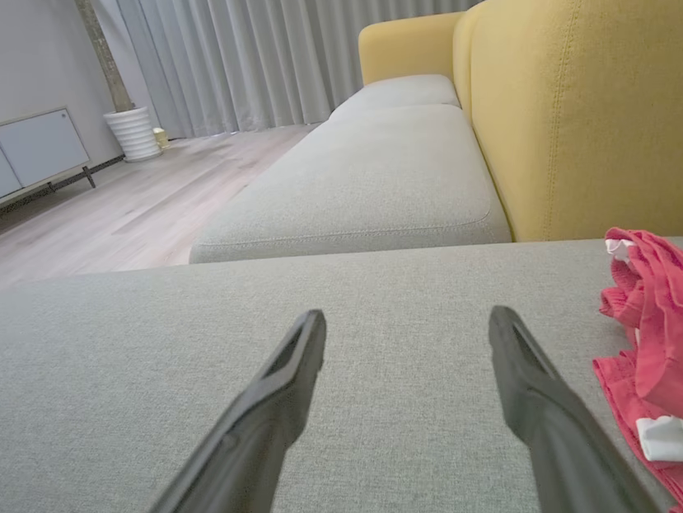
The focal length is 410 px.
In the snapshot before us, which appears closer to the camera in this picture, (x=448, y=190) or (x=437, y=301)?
(x=437, y=301)

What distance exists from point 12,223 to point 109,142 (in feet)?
4.02

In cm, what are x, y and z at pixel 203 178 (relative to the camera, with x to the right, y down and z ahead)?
(-82.3, -46.7, 264.7)

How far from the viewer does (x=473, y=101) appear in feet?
4.38

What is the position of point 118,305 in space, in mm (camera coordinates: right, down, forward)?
(-246, 56, 485)

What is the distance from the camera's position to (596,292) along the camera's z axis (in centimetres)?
32.8

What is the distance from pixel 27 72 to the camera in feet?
9.39

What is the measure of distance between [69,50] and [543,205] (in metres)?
3.68

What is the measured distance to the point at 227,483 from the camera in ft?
0.20

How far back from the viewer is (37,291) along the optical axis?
23.48 inches

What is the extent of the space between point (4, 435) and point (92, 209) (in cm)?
238.3

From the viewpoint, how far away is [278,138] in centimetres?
339.9

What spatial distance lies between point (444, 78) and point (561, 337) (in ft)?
8.09

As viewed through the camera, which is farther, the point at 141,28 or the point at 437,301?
the point at 141,28

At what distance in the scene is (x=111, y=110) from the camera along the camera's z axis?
3488mm

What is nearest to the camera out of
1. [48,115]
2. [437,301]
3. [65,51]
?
[437,301]

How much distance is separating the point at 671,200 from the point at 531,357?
557 mm

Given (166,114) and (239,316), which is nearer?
(239,316)

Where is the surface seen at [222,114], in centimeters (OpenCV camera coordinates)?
(-108.5, -130.6, 404.3)

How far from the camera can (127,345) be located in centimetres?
39.5

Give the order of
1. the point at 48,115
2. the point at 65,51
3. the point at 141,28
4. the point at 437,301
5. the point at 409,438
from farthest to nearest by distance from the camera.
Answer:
the point at 141,28 > the point at 65,51 > the point at 48,115 > the point at 437,301 > the point at 409,438

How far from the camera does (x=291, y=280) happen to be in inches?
18.01

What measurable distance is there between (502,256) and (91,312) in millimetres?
457
